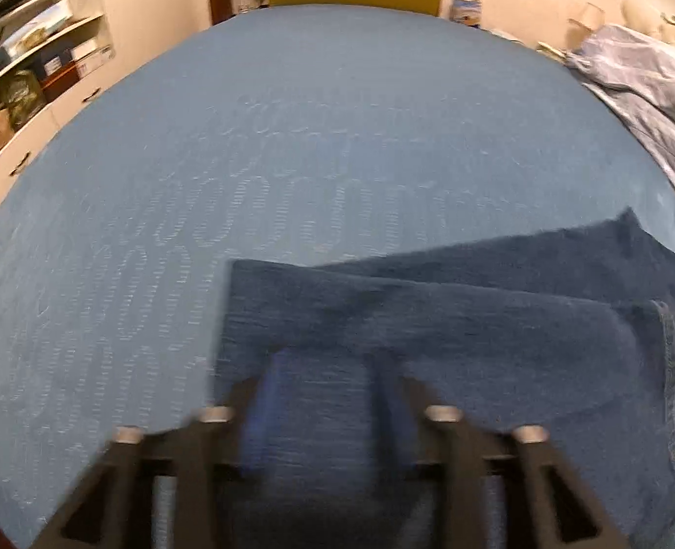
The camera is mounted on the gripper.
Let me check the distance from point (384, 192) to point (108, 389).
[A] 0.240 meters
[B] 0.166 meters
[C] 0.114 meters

[A] 0.240 meters

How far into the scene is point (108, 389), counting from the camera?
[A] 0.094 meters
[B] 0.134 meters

[B] 0.134 meters

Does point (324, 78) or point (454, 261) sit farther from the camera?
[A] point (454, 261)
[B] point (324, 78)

[B] point (324, 78)

